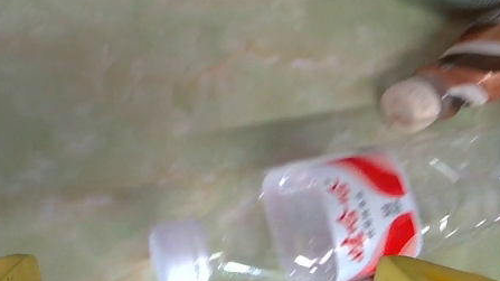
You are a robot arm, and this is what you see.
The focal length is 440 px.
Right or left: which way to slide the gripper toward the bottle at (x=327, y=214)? right
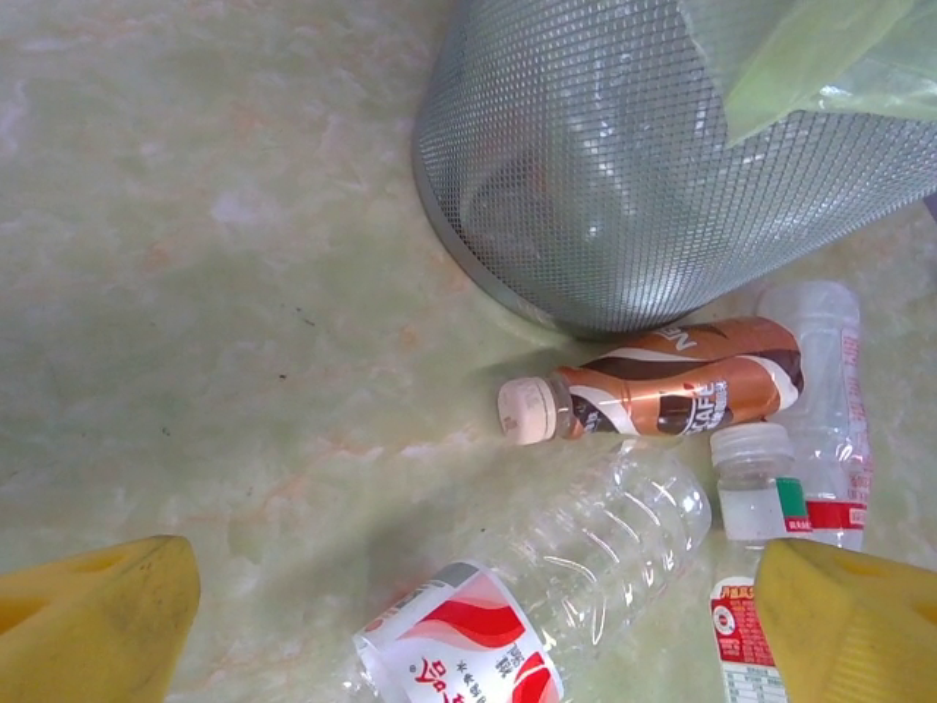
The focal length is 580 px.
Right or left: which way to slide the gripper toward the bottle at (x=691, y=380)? right
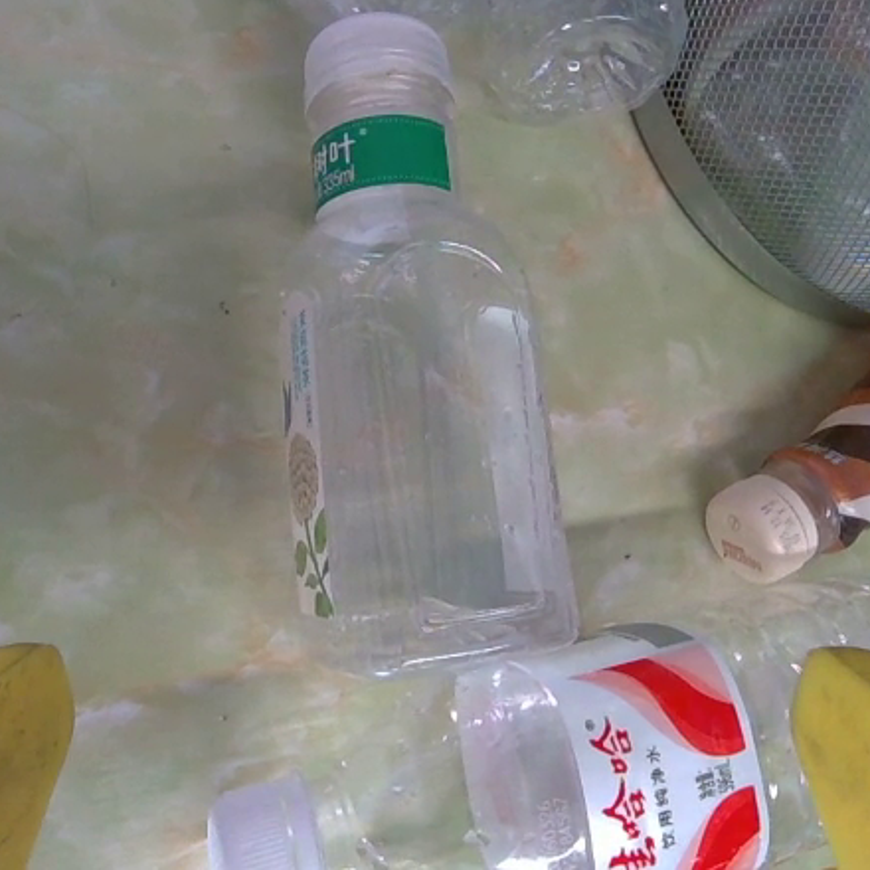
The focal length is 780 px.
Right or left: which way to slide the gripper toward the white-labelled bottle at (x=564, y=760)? right
